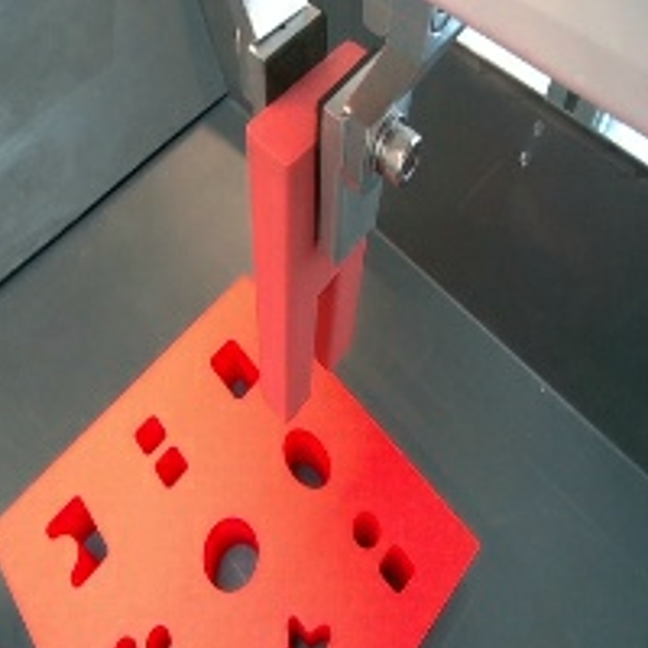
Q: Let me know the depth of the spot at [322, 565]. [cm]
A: 32 centimetres
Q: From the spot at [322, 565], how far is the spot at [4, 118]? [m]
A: 0.42 metres
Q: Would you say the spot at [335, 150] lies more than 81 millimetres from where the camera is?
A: yes
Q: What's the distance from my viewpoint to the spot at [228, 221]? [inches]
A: 20 inches
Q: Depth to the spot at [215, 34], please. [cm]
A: 55 centimetres
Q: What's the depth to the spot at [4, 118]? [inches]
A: 18 inches
